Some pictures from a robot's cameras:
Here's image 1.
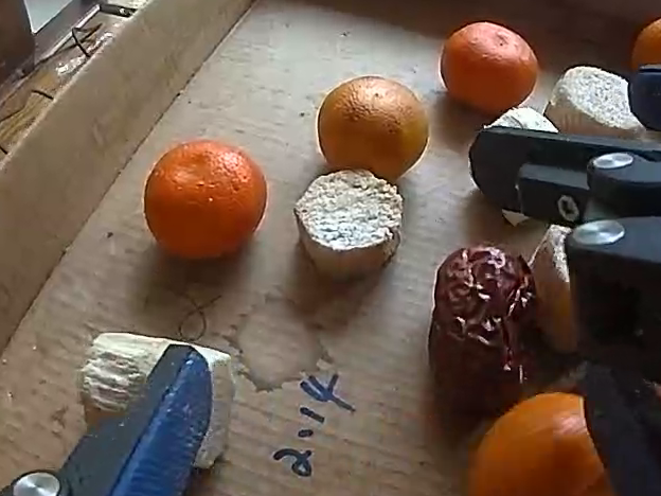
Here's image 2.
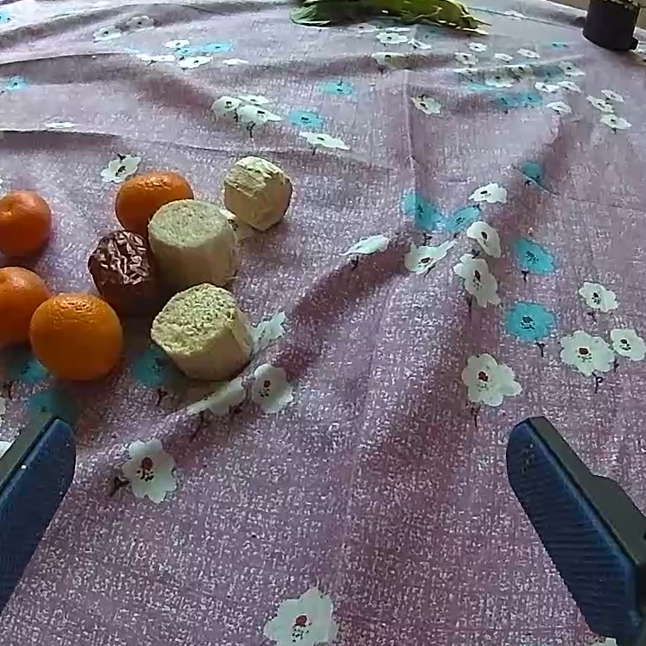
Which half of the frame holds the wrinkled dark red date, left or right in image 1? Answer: right
